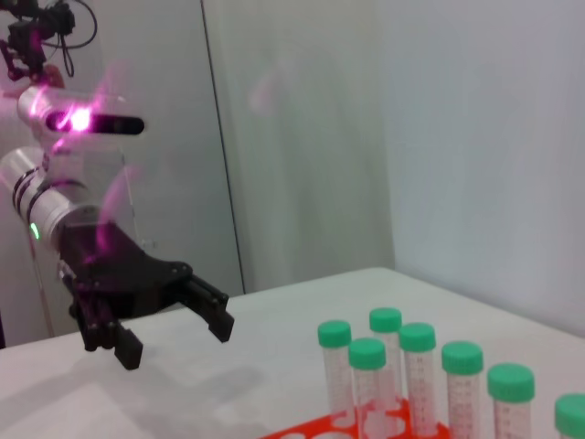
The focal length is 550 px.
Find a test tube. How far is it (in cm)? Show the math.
Location: (510, 381)
Endpoints: (494, 401), (530, 401)
Size in the image = 530 - 494 = 36 px
Real size ~ 1.6 cm
Depth = focal length * real size / size in the image = 550 * 1.6 / 36 = 24.4 cm
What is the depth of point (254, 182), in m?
1.734
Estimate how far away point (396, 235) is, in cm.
91.6
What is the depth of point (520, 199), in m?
0.656
